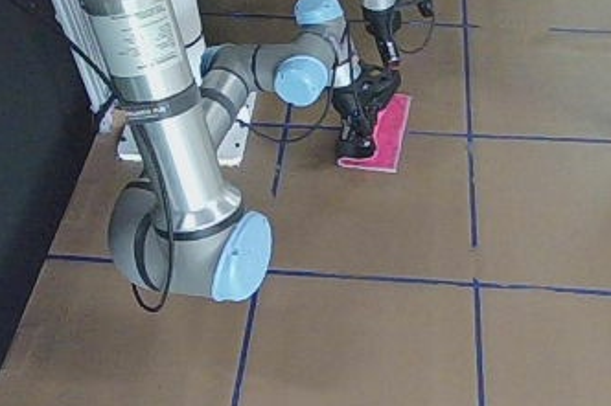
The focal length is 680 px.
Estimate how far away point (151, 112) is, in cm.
72.6
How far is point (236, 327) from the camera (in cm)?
118.9
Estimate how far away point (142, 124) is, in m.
0.736
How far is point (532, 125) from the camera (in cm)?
149.8
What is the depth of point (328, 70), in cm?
108.1
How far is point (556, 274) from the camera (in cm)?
126.0
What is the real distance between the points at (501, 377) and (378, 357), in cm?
20.8
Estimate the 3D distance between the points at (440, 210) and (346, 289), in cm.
27.0
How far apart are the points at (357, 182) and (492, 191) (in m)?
0.274
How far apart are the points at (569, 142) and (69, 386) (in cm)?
110.8
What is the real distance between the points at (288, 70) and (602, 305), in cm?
68.1
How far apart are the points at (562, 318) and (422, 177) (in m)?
0.413
